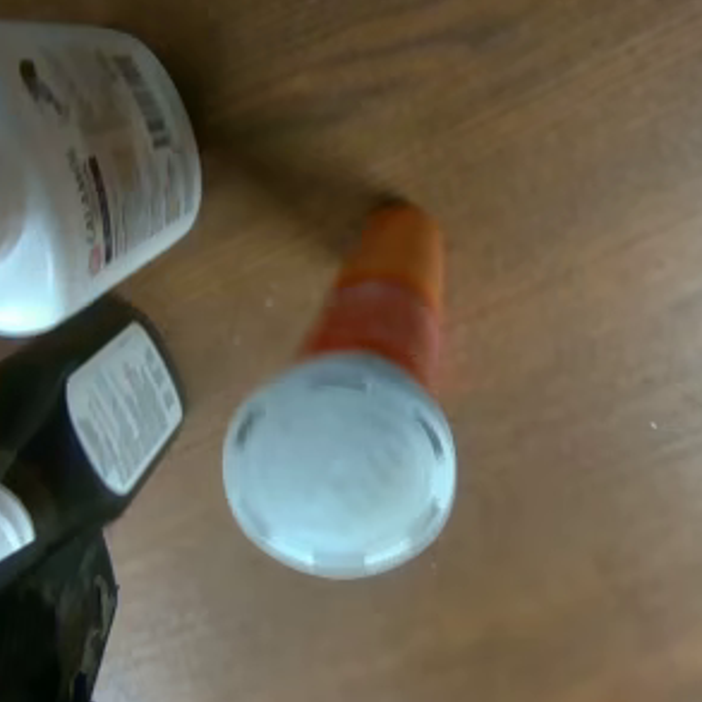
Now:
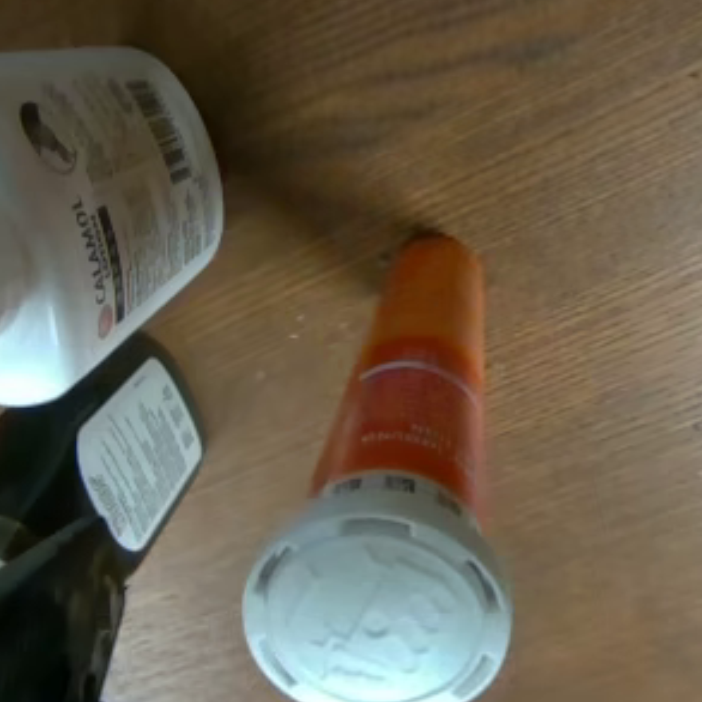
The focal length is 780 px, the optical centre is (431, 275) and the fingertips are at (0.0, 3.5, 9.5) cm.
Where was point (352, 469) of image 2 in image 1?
[317, 351]
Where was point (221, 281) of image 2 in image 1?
[199, 251]
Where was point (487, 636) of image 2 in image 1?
[435, 479]
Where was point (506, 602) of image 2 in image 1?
[450, 455]
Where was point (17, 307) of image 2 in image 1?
[17, 238]
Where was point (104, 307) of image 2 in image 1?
[94, 247]
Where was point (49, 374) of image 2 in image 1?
[43, 304]
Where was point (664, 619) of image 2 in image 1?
[623, 570]
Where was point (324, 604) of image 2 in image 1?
[295, 456]
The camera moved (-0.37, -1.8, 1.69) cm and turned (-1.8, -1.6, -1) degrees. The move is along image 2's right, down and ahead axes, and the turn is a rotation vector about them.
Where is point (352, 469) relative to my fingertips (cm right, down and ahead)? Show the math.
In image 1: (317, 351)
Lens distortion: small
Corrected for the turn = (317, 351) rotated by (1.8, 1.6, 1) degrees = (338, 324)
Parallax in y = 324 - 469 = -145 px
Pixels from centre = 324 - 275 = 49 px
Depth = (focal length · move down - pixels from centre · move ahead) / parallax = (780 · (-1.8) - 49 · 1.69) / (-145) = (-1404 - 82.81) / (-145) = -1486.81 / (-145) = 10.3 cm
Right of the camera = (x - centre x) · depth / focal length = (352 - 431) · 10.3 / 780 = -1.0 cm
Down from the camera = (y - centre y) · depth / focal length = (469 - 275) · 10.3 / 780 = 2.6 cm
From the fingertips = (right, down, depth) - fingertips = (-1.0, 2.6, 10.3) - (0.0, 3.5, 9.5) = (-1.0, -0.9, 0.8) cm
Would the fingertips close on that exact spot? maybe
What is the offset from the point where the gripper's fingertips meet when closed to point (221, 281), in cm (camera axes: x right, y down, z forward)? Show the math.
In image 1: (199, 251)
Lens distortion: small
Corrected for the turn = (199, 251) rotated by (1.8, 1.6, 1) degrees = (223, 223)
Parallax in y = 223 - 281 = -58 px
Pixels from centre = 223 - 275 = -52 px
Depth = (focal length · move down - pixels from centre · move ahead) / parallax = (780 · (-1.8) - (-52) · 1.69) / (-58) = (-1404 - (-87.88)) / (-58) = -1316.12 / (-58) = 22.7 cm
Right of the camera = (x - centre x) · depth / focal length = (221 - 431) · 22.7 / 780 = -6.1 cm
Down from the camera = (y - centre y) · depth / focal length = (281 - 275) · 22.7 / 780 = 0.2 cm
From the fingertips = (right, down, depth) - fingertips = (-6.1, 0.2, 22.7) - (0.0, 3.5, 9.5) = (-6.1, -3.3, 13.2) cm
Would the fingertips close on that exact spot? no
